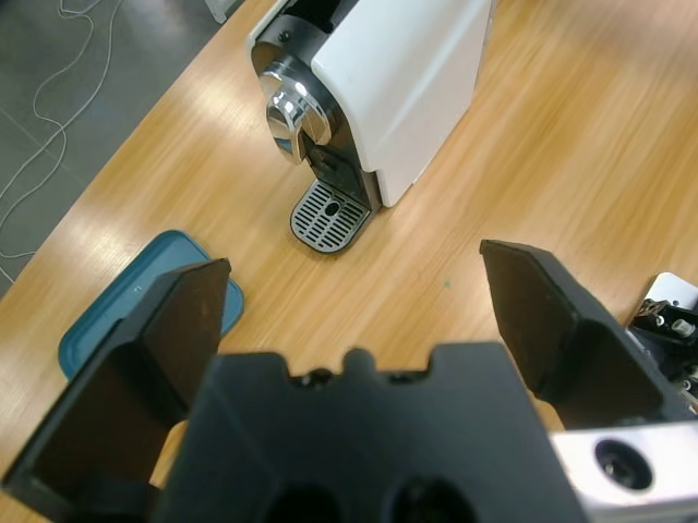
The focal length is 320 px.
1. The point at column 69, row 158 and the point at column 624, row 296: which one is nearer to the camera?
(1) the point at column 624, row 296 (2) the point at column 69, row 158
1
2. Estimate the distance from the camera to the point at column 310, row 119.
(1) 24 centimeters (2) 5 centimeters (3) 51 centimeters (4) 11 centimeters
1
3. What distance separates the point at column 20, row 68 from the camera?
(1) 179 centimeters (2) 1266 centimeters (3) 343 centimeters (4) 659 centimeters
1
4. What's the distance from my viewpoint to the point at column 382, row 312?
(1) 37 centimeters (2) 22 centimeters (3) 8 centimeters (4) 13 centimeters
1
